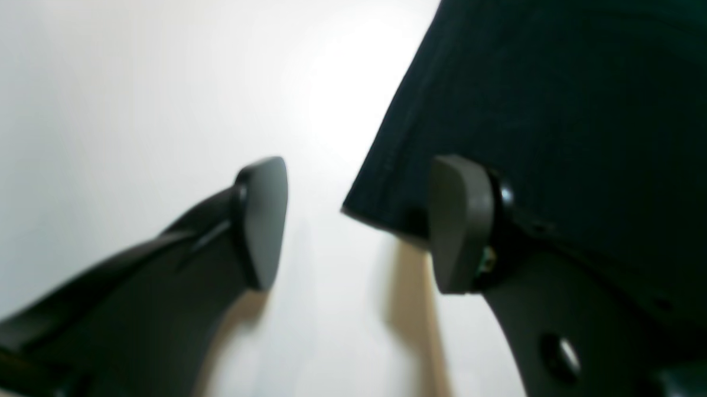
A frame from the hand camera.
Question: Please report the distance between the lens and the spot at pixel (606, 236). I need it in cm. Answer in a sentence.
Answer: It's roughly 14.4cm from the lens.

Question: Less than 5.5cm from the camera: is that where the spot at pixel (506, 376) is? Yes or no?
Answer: no

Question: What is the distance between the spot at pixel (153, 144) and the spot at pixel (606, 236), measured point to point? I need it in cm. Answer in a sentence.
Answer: It's about 20.6cm.

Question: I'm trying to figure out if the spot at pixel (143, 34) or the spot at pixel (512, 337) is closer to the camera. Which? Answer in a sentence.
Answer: I'd say the spot at pixel (512, 337).

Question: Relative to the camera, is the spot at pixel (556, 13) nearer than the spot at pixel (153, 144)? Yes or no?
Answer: no

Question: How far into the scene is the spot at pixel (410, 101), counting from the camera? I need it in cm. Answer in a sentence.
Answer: The depth is 14.7cm.

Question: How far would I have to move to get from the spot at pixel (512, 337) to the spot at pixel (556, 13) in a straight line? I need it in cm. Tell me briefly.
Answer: Around 17.0cm.

